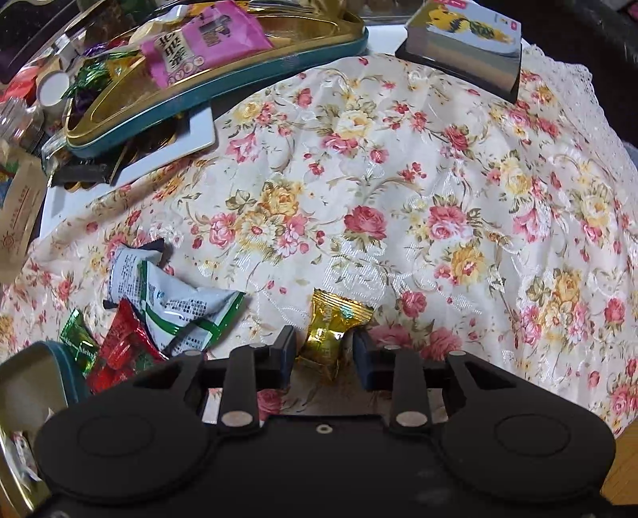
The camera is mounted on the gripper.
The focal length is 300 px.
(1) 0.02 m — is the point at (272, 476) closer than that to the camera? True or false?
Solution: false
(2) Let me know the depth of the gold candy located at (333, 331). Answer in a sentence.
Solution: Its depth is about 0.14 m.
(3) depth check: the point at (346, 11) beyond the point at (359, 283)? True or false?
Solution: true
(4) Does the gap between the lens and the point at (553, 137) exceed 0.3 m? True or false?
Solution: false
(5) Checking: how far is the gold candy located at (333, 331) from the point at (553, 137)? Tell me briefly.
Solution: Just about 0.25 m.
(6) What's the z-distance of the point at (227, 124) from the camera? Tell me briefly.
Solution: 0.21 m from the camera.
